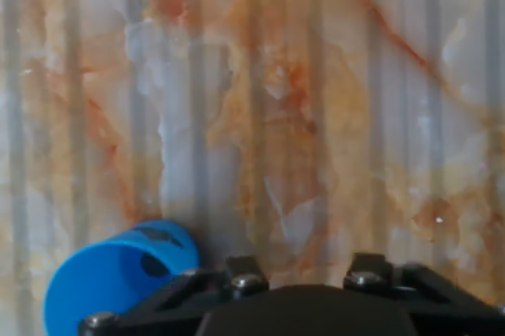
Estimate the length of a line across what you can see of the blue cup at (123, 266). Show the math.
Physical size ≈ 9.3 cm
Edge pixels: (44, 318), (183, 229)
Size in pixels = √((183 − 44)² + (318 − 229)²) = 165 px
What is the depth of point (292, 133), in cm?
41.3
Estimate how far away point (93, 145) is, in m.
0.409
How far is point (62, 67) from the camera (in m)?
0.407
